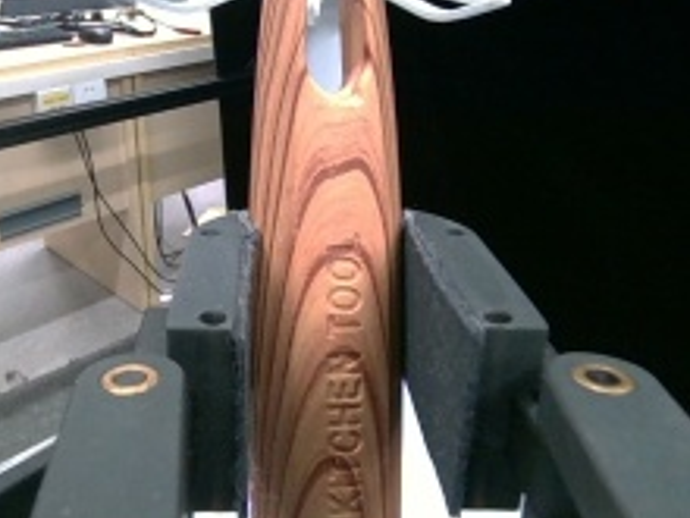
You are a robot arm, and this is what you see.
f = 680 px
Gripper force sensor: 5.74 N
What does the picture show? A gripper is holding a brown wood-grain handle marked with the words "KITCHEN TOOL", with a desk in the background.
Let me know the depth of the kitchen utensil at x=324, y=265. Roughly 0.10 m.
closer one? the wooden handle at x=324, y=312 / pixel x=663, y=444 Pixel x=663, y=444.
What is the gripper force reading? 5.74 N
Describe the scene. A dark gripper with two padded jaws holds an upright brown wood-grain handle with raised lettering and a slot near its top. Behind it on the left are a light wooden desk with items on top, some hanging black cables and a dark horizontal bar. The background on the right is black.
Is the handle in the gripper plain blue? No, it is brown with a wood-grain pattern.
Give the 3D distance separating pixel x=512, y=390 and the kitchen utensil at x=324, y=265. Roughly 0.03 m.
